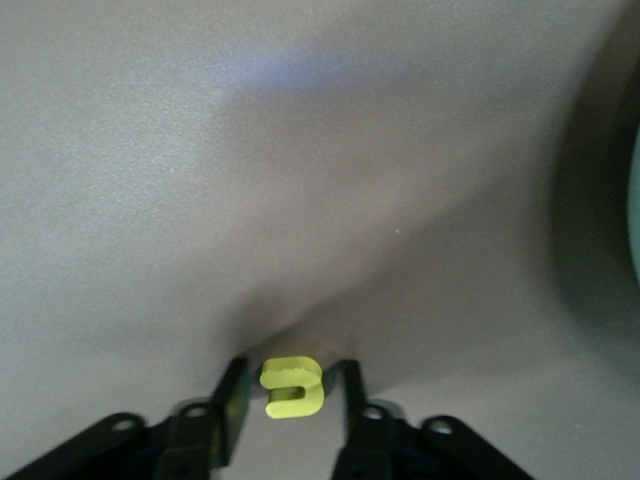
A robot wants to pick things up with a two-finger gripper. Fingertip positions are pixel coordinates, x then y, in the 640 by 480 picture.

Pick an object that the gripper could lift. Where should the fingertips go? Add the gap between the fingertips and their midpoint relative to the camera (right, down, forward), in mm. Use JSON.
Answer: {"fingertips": [[239, 390], [350, 375]], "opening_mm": 46, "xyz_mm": [-11, 57, 156]}

